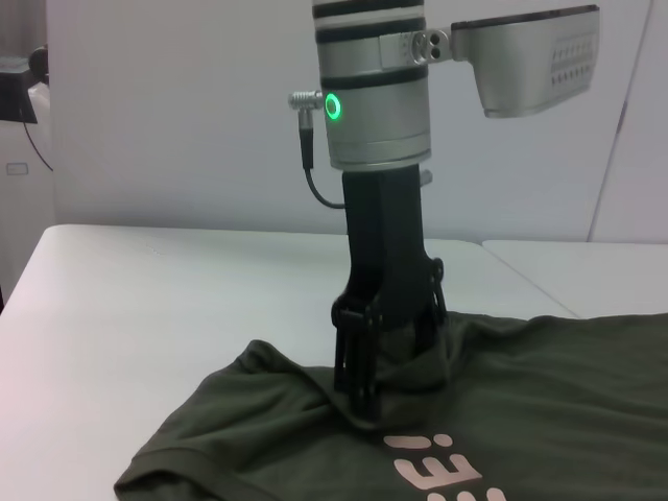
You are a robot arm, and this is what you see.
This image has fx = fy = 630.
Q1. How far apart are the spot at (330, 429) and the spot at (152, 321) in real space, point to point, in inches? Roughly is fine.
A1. The vector from the spot at (330, 429) to the spot at (152, 321) has a length of 9 inches.

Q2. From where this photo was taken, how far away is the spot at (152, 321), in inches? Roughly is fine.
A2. The camera is separated from the spot at (152, 321) by 23 inches.

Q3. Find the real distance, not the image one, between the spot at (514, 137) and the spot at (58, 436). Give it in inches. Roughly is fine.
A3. A string stretched from the spot at (514, 137) to the spot at (58, 436) would measure 28 inches.

